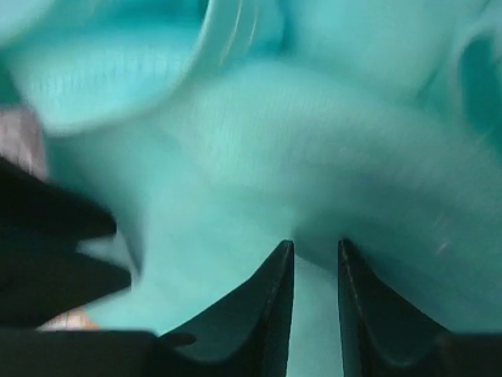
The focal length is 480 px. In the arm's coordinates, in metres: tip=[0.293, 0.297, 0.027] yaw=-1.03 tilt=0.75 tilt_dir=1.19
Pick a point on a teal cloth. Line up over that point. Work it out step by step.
Teal cloth: at (449, 80)
Where the gripper would land: (315, 250)
Offset right in the image ≈ 0.039 m
Offset up in the image ≈ 0.053 m
Image right, in the arm's axes = (cos(yaw), sin(yaw)) = (cos(-1.03), sin(-1.03)) = (0.515, -0.857)
Image up, in the arm's axes = (-sin(yaw), cos(yaw)) = (0.857, 0.515)
Move = offset right · image right + offset up · image up = 0.039 · (0.515, -0.857) + 0.053 · (0.857, 0.515) = (0.066, -0.006) m
New position = tip + move = (0.293, 0.297) + (0.066, -0.006) = (0.359, 0.291) m
Distance to move = √(0.066² + (-0.006)²) = 0.066 m
Already lined up (within 0.02 m)? 0.066 ≥ 0.02, so no
